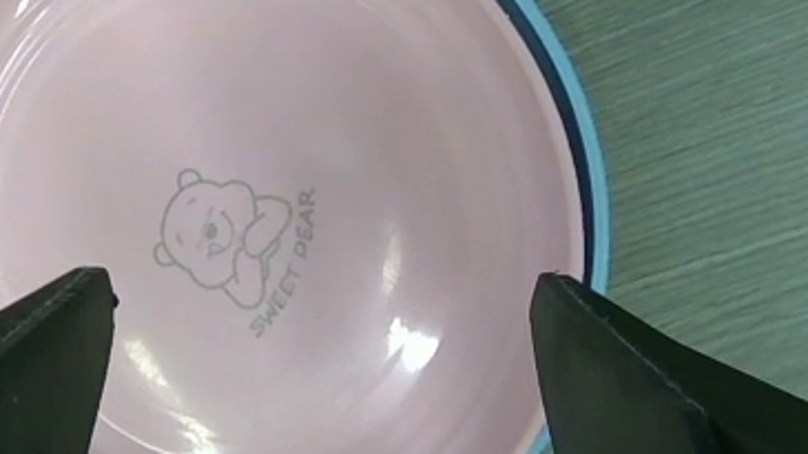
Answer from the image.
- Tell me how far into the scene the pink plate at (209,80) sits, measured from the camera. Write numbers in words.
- Twenty-four centimetres
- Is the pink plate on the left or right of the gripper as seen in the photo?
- Left
